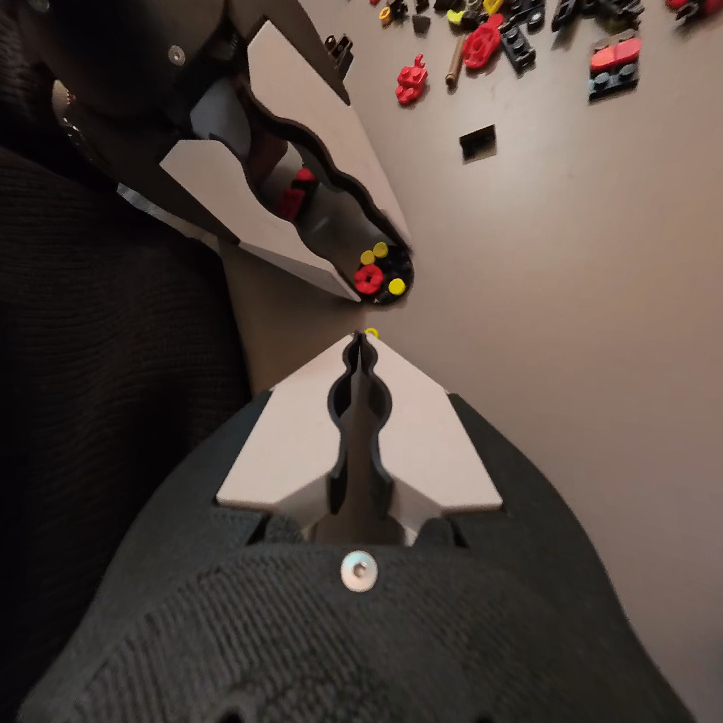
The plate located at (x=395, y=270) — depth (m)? About 0.159 m
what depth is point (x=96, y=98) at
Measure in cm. About 11.1 cm
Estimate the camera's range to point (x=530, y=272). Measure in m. About 0.132 m
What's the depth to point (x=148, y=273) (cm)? About 19.2 cm
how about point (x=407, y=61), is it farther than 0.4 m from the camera No
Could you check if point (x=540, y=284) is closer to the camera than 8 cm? No
